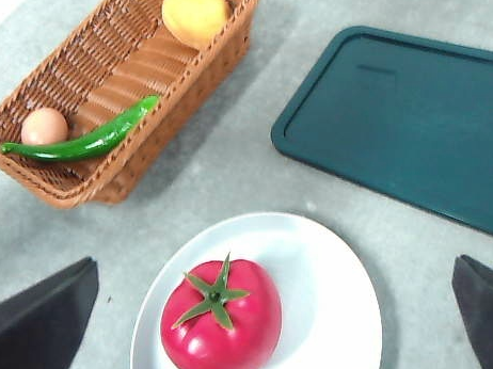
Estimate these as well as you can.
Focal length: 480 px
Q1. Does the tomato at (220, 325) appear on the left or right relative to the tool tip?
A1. left

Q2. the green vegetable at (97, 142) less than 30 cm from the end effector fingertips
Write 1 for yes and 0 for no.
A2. 0

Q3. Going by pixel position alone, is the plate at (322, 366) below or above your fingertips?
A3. below

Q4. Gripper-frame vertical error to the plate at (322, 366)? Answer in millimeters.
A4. 177 down

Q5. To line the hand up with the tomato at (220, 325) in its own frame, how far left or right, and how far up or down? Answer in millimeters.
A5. 35 left / 136 down

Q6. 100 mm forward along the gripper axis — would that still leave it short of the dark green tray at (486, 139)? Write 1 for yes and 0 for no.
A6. 1

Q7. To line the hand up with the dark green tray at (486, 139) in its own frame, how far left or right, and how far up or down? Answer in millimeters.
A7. 164 right / 52 down

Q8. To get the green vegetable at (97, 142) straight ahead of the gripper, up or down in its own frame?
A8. down

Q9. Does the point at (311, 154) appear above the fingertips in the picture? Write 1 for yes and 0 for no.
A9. 1

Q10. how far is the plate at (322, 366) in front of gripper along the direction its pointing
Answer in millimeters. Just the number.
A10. 148

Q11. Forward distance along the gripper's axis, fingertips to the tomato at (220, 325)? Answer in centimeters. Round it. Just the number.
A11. 14

